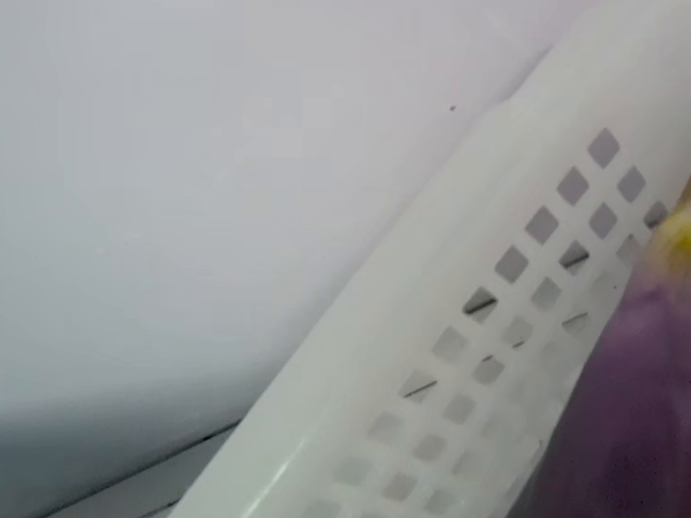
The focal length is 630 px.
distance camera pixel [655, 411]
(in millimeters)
About 123 mm.
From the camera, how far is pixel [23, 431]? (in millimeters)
The depth is 281 mm.
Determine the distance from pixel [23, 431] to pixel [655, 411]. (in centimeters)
It's about 23.9 cm.
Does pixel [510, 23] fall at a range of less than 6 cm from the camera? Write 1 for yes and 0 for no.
0
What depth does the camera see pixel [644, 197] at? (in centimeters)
Its depth is about 14.3 cm.
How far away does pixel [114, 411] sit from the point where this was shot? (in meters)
Estimated at 0.278 m.
